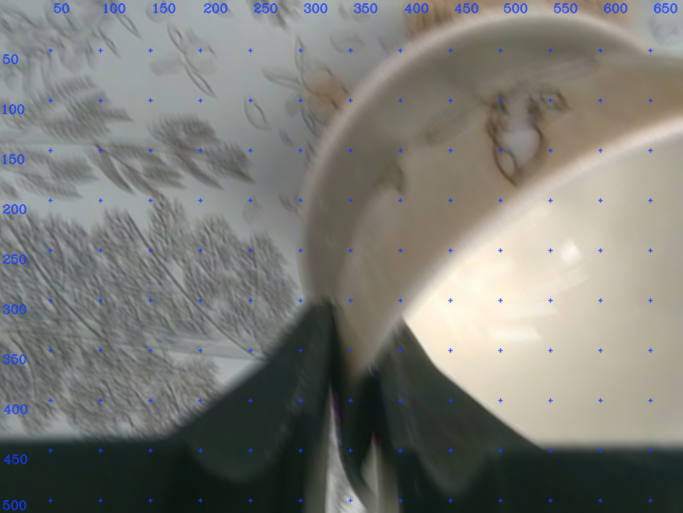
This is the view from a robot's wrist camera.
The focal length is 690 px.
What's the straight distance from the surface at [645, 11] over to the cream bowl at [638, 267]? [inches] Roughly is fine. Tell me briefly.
~4 in
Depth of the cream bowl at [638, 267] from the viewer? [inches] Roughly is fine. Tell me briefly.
It's roughly 7 in from the lens.
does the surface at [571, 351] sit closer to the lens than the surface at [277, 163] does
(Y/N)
Y
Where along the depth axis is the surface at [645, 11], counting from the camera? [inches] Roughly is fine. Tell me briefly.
9 in from the camera.
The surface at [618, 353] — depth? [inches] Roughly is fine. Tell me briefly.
I'd say 7 in.
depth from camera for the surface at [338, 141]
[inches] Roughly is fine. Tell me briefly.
Roughly 8 in.
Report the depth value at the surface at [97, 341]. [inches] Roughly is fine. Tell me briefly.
About 9 in.
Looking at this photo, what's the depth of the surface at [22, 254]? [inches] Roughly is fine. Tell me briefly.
Estimated at 9 in.
